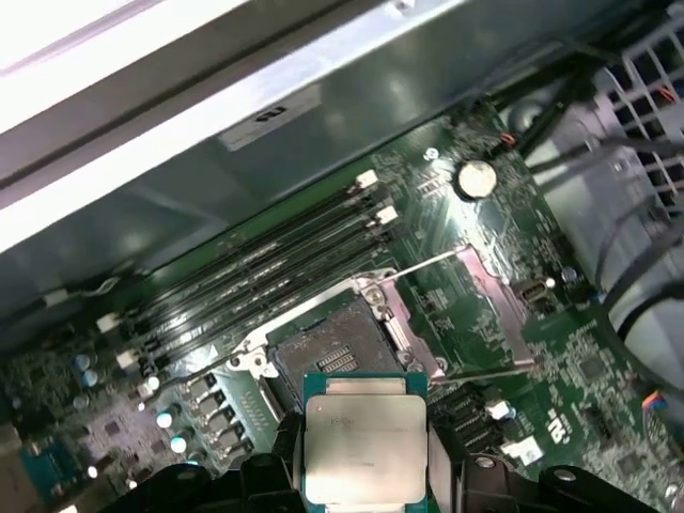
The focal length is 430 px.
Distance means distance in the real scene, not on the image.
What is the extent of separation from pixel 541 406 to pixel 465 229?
108 millimetres

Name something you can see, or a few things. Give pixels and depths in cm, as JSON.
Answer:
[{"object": "cpu", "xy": [363, 444], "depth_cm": 14.9}, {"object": "open socket", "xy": [330, 348], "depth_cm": 22.6}, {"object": "green motherboard", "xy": [599, 374], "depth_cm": 23.5}]

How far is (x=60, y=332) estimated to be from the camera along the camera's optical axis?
0.225 m

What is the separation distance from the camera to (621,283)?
0.639 feet

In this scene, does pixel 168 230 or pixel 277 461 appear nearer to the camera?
pixel 277 461

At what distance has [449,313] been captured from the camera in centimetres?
23.2

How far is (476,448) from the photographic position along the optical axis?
8.84 inches

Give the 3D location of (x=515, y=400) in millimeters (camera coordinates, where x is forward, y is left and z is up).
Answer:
(233, -97, -76)

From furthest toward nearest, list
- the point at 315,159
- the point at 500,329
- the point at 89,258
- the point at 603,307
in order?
the point at 500,329
the point at 603,307
the point at 315,159
the point at 89,258

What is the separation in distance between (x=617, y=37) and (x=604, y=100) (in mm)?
33

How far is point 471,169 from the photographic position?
0.226 metres

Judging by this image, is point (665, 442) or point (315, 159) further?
point (665, 442)

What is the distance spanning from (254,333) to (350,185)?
9.4 cm

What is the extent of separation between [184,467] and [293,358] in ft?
0.400

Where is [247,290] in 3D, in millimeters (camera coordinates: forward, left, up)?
(225, 49, -15)

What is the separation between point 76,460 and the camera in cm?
22.5

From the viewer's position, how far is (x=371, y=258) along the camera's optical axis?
0.230 meters

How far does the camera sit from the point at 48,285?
165mm
